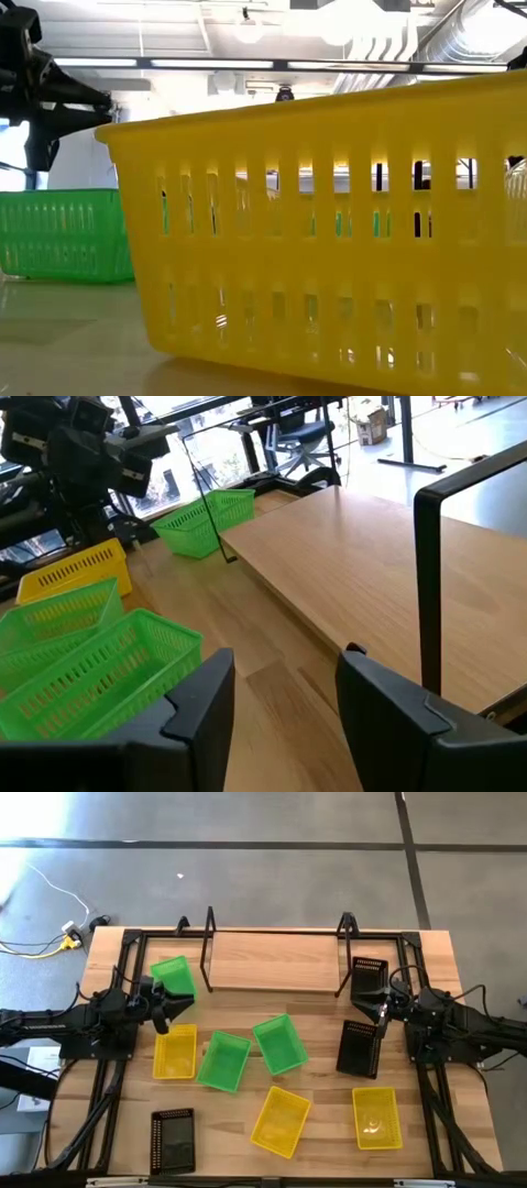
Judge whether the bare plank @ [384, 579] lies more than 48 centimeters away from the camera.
no
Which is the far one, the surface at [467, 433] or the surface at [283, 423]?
the surface at [467, 433]
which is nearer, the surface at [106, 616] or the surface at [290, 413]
the surface at [106, 616]
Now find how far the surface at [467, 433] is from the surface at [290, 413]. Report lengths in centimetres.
about 186 centimeters
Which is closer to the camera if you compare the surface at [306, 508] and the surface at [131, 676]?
the surface at [131, 676]
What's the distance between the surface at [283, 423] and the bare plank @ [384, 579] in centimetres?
about 271 centimeters
